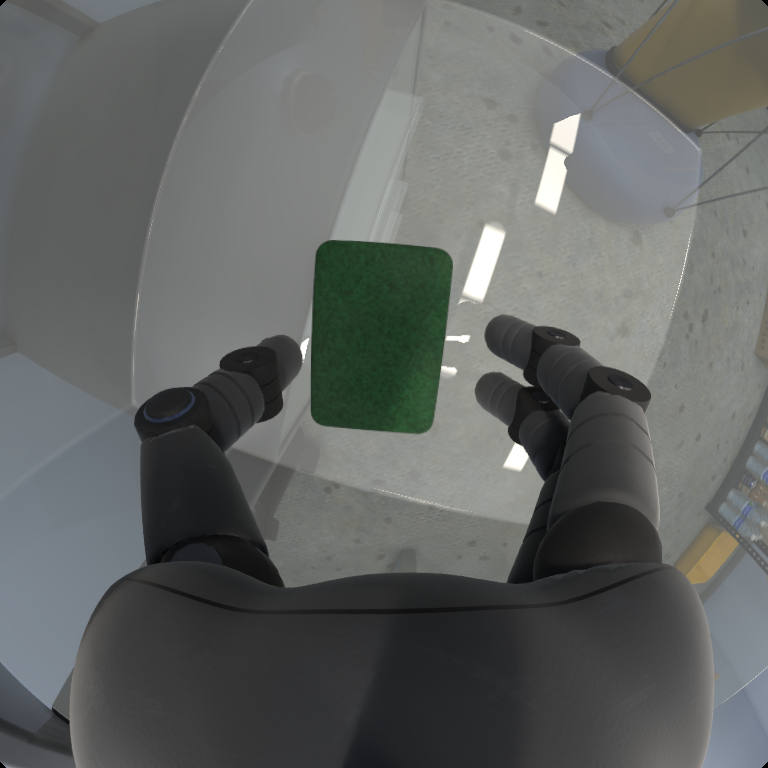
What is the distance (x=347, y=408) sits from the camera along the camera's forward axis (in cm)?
16.5

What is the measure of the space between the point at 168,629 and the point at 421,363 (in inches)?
5.69

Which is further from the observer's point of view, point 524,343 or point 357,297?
point 357,297

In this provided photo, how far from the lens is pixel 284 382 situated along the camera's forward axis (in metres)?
0.14

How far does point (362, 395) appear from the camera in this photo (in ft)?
0.53

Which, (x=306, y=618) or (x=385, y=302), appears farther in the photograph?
(x=385, y=302)

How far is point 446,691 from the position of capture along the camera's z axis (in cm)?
1.8

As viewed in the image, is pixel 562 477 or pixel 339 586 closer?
pixel 339 586

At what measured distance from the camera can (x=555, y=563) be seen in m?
0.04

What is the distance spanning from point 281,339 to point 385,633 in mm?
134

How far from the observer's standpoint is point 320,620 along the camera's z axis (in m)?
0.03

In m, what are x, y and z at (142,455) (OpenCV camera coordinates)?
(-0.068, 0.020, 0.072)

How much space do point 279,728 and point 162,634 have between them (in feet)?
0.06

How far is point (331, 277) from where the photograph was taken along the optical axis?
0.14 m

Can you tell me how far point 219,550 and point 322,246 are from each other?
131 mm

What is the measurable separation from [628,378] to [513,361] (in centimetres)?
5.4

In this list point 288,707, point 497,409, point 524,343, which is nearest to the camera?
point 288,707

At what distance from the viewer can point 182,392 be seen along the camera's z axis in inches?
3.52

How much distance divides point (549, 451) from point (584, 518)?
0.07 metres

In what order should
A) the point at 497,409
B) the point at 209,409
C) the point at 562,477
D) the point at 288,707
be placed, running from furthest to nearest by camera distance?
the point at 497,409, the point at 209,409, the point at 562,477, the point at 288,707

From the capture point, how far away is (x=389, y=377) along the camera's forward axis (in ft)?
0.52

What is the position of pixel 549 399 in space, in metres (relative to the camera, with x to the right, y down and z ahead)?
(0.074, 0.007, 0.133)

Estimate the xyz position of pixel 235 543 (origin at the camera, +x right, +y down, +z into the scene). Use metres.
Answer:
(-0.029, 0.031, 0.054)
